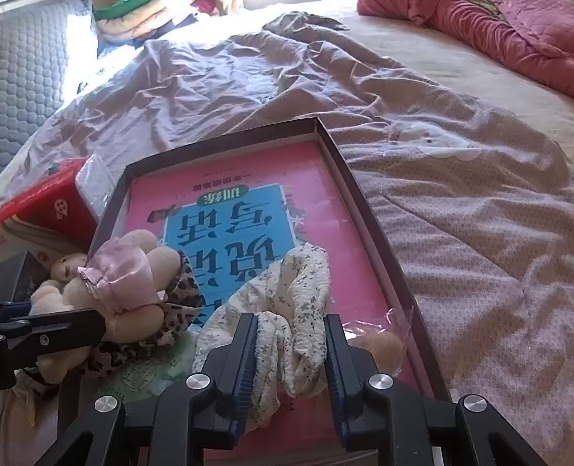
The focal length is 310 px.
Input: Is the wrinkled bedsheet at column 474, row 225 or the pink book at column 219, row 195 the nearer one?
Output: the wrinkled bedsheet
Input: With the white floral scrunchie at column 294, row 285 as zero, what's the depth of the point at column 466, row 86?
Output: roughly 28.0 centimetres
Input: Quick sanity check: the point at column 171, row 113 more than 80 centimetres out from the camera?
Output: no
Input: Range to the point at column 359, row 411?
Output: roughly 7.1 centimetres
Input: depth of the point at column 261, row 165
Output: roughly 31.5 centimetres
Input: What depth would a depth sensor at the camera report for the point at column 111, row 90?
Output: roughly 58.1 centimetres
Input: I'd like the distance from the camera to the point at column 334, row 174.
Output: roughly 28.4 centimetres
